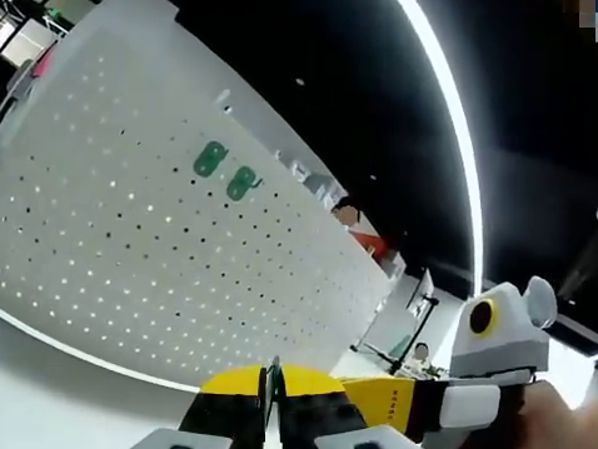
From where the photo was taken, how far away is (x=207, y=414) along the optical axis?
63 millimetres

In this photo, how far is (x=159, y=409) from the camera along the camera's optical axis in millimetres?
254

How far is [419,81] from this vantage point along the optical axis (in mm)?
1927

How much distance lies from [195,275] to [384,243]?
4.845 metres

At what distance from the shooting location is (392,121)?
2498 mm

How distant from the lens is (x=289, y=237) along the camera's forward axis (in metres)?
0.389

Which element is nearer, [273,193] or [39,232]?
[39,232]

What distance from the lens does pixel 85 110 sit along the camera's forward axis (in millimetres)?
191

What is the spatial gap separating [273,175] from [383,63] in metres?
2.226

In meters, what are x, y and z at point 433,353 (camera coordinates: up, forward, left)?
(-2.530, 4.445, -2.832)

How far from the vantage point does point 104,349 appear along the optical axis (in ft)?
0.817

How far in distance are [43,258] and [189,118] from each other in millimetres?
236

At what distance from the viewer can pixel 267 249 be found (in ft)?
1.213

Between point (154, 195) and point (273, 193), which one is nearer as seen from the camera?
point (154, 195)

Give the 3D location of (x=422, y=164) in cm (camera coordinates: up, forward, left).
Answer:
(70.9, 281.0, -144.9)

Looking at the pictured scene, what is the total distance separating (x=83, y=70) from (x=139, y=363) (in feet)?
1.255

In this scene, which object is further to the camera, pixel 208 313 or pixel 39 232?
pixel 208 313

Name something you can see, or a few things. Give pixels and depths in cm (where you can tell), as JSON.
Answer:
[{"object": "white pegboard", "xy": [140, 234], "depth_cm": 26.1}, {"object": "white table", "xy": [4, 409]}]
